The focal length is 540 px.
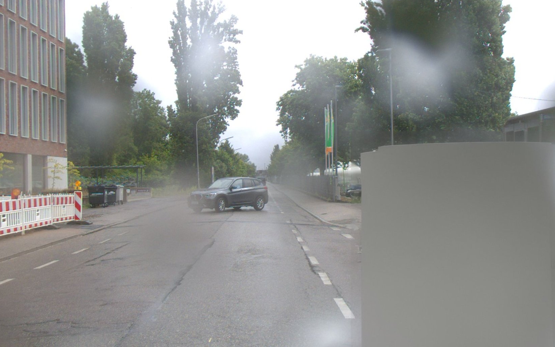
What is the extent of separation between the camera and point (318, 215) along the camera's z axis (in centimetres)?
2266

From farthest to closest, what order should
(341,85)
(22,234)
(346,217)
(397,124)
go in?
1. (341,85)
2. (397,124)
3. (346,217)
4. (22,234)

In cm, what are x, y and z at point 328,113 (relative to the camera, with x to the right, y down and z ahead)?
(415, -460, 4391)

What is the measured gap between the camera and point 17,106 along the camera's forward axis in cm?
3170

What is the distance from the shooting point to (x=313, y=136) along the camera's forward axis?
48.5m

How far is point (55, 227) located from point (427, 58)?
15628 mm

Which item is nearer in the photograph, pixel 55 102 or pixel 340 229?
pixel 340 229

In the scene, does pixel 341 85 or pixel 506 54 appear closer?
pixel 506 54

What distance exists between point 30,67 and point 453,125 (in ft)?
82.6

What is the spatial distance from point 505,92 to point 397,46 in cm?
492

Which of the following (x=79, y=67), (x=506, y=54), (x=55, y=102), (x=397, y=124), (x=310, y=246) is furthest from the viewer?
(x=79, y=67)

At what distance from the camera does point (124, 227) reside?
17602 millimetres

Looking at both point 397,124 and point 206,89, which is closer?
point 397,124

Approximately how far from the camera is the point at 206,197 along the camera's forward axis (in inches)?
995

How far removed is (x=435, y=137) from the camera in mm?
22992

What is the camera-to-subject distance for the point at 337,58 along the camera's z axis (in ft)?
162

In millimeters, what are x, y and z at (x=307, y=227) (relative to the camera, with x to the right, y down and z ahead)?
(882, 1542, 16195)

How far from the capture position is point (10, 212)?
50.3ft

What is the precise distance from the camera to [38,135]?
3438 cm

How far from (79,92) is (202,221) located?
2609 inches

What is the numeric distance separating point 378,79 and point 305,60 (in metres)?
16.0

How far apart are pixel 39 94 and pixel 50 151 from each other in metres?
3.74

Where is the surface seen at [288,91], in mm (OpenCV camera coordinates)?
(1026, -7331, 50954)
